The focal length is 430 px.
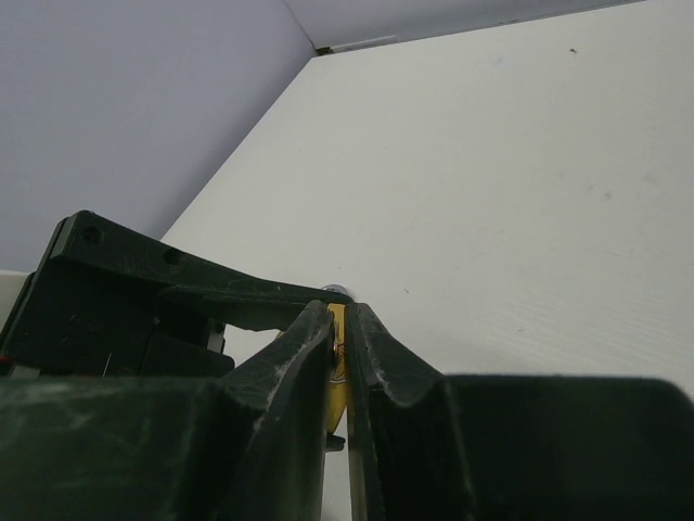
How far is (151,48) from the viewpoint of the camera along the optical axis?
68.3 centimetres

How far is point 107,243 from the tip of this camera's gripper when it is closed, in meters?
0.101

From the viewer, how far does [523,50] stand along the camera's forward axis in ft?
1.648

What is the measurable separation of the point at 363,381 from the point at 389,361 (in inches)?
0.43

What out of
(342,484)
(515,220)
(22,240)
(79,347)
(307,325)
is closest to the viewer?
(307,325)

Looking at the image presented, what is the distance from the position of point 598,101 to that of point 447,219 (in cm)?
17.8

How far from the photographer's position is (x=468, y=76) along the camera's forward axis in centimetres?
53.0

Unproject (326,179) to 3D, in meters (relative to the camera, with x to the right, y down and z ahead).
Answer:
(-0.023, -0.102, 0.564)

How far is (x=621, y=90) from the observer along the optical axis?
389mm

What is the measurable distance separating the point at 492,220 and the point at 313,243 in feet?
0.676

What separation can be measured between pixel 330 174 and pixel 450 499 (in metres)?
0.550

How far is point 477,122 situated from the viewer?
470mm

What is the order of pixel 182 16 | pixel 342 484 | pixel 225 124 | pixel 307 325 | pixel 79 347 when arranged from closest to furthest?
pixel 307 325
pixel 79 347
pixel 342 484
pixel 182 16
pixel 225 124

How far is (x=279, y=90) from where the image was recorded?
33.69 inches

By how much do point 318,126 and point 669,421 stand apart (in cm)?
67.2

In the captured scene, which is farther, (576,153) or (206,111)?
(206,111)

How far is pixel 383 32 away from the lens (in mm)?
747

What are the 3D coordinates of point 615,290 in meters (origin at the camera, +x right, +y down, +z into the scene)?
(0.187, 0.023, 0.291)

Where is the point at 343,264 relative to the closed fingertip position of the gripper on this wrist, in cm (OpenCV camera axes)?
(0.1, -1.1, 30.1)

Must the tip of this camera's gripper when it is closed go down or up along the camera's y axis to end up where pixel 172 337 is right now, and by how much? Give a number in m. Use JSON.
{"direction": "down", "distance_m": 0.019}

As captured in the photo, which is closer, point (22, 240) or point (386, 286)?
point (386, 286)

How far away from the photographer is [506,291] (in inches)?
13.11

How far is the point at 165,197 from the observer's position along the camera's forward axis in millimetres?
756

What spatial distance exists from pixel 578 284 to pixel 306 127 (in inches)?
19.71

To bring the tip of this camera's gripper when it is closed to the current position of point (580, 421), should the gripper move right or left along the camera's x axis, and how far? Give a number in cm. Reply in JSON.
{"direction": "right", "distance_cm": 2.1}

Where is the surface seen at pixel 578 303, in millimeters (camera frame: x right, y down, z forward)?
(165, 33, 299)

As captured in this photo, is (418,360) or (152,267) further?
(152,267)
